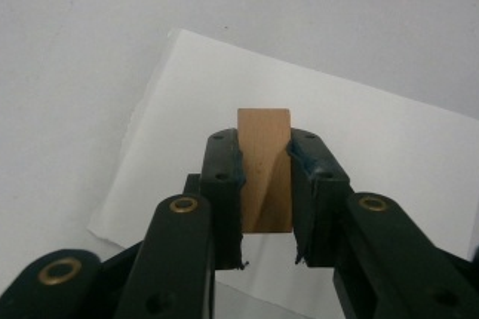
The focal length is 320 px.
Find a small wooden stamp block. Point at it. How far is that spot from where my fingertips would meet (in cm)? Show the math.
Where the fingertips would meet: pixel (259, 164), depth ~ 10.8 cm
Small wooden stamp block: pixel (264, 169), depth ~ 9.8 cm
Forward = object depth - fingertip depth = 9.8 - 10.8 = -1.0 cm
Right of the fingertips ~ 0.1 cm
Down from the fingertips ~ 0.2 cm
Distance = sqrt(forward**2 + right**2 + down**2) = sqrt((-1.0)**2 + 0.1**2 + 0.2**2) = 1.0 cm
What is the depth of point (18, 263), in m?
0.136
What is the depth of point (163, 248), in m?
0.063
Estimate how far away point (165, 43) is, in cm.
15.3
